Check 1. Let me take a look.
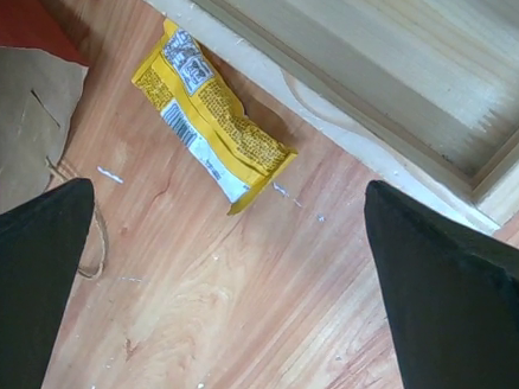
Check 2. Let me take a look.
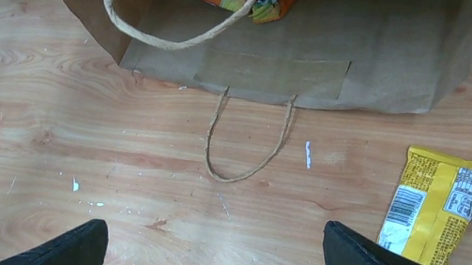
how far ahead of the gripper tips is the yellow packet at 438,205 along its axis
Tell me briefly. 0.078 metres more.
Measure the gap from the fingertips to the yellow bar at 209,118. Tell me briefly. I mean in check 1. Approximately 0.145 metres.
